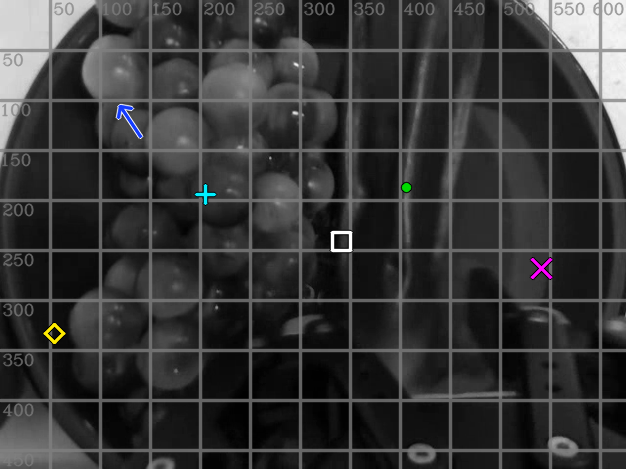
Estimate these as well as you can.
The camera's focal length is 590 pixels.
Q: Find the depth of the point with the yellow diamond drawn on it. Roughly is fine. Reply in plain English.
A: Somewhere near 195 mm.
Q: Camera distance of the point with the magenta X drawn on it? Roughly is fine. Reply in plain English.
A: Maybe 228 mm.
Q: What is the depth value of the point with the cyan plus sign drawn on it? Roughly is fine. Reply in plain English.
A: 171 mm, roughly.
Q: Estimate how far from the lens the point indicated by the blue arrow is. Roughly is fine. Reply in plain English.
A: 192 mm from the camera.
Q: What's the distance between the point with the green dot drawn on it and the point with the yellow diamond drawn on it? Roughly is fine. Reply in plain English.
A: approx 124 mm
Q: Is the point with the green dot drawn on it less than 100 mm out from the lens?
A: No
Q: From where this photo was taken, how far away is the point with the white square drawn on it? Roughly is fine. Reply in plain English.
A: About 195 mm from the camera.
